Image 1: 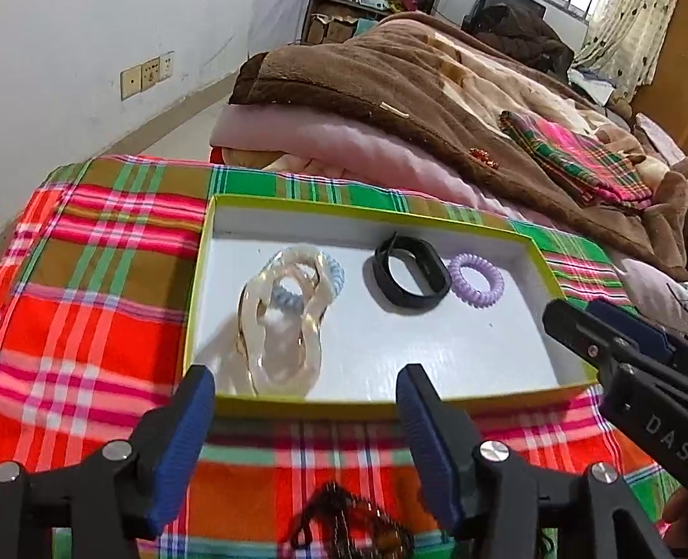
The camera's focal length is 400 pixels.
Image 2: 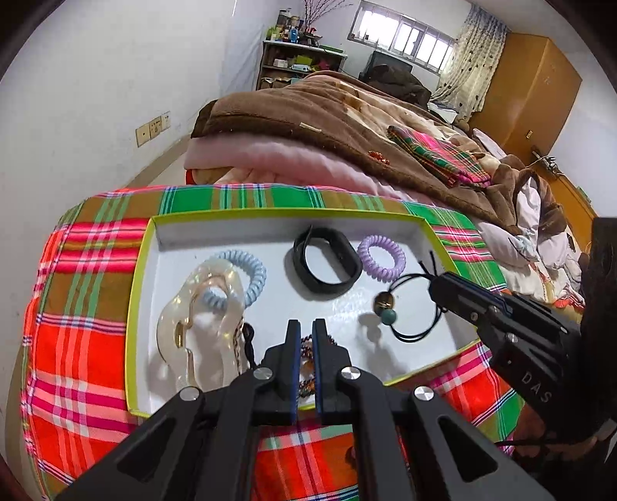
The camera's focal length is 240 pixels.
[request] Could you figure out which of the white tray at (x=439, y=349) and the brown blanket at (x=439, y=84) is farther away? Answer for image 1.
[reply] brown blanket
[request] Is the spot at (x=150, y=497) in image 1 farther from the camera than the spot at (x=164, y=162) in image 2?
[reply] no
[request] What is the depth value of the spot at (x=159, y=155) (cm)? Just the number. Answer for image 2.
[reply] 95.8
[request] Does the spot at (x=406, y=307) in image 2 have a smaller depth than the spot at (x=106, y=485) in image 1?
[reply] no
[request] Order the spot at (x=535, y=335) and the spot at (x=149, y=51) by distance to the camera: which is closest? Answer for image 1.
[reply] spot at (x=535, y=335)
